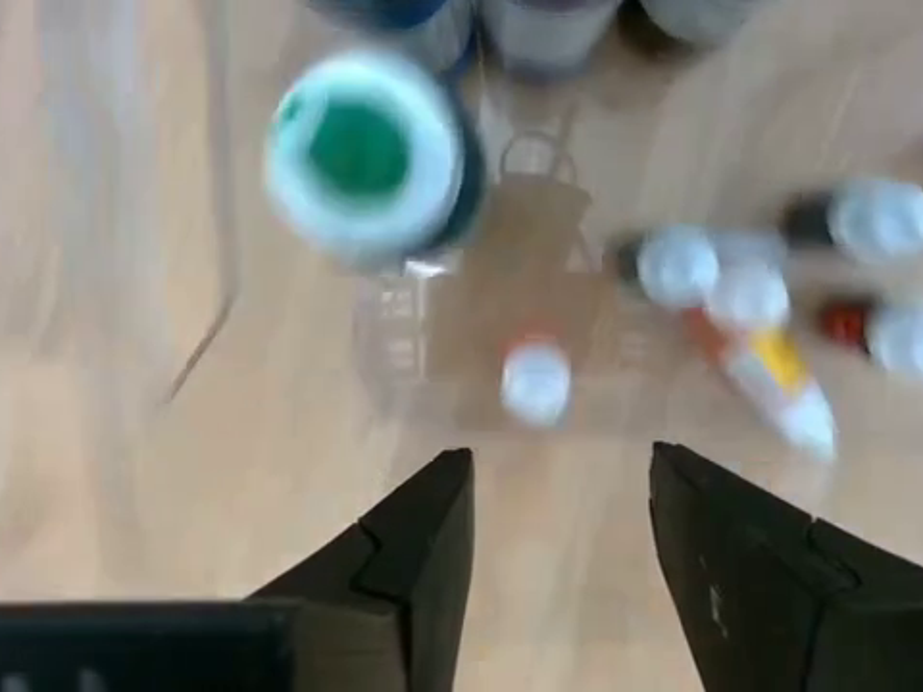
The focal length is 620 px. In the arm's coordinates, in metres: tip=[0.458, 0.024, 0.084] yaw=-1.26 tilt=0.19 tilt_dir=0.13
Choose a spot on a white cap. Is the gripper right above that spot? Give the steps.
White cap: at (885, 222)
Going straight down, the gripper lands at: (524, 370)
Error right in the picture ~ 0.081 m
Error up in the picture ~ 0.042 m
Picture right, in the arm's axes = (cos(yaw), sin(yaw)) = (cos(-1.26), sin(-1.26)) = (0.306, -0.952)
Picture up, in the arm's axes = (-sin(yaw), cos(yaw)) = (0.952, 0.306)
Move = error right * picture right + error up * picture up = 0.081 * (0.306, -0.952) + 0.042 * (0.952, 0.306) = (0.065, -0.064) m
Target = tip + move = (0.458, 0.024) + (0.065, -0.064) = (0.523, -0.040) m
Length of the move = sqrt(0.065**2 + (-0.064)**2) = 0.091 m
Lined up (within 0.02 m)? 0.091 >= 0.02, so no
